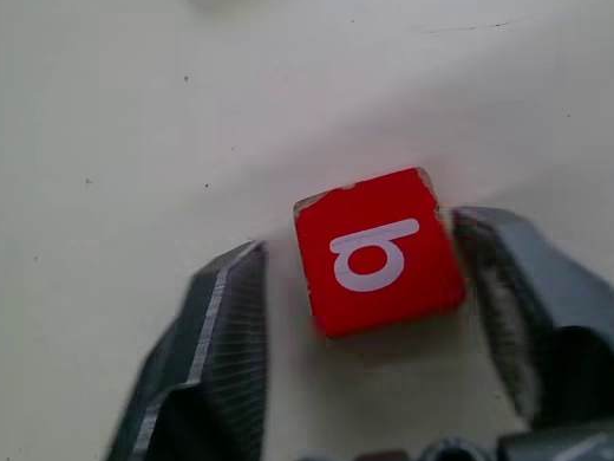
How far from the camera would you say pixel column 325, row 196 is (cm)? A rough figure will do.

11 cm.

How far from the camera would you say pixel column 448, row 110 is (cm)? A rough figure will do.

12 cm.

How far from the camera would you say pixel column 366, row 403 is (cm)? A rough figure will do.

10 cm.

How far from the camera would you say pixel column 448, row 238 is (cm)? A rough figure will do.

10 cm.

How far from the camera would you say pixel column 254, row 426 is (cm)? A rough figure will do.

8 cm.

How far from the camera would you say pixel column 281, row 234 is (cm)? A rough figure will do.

12 cm.

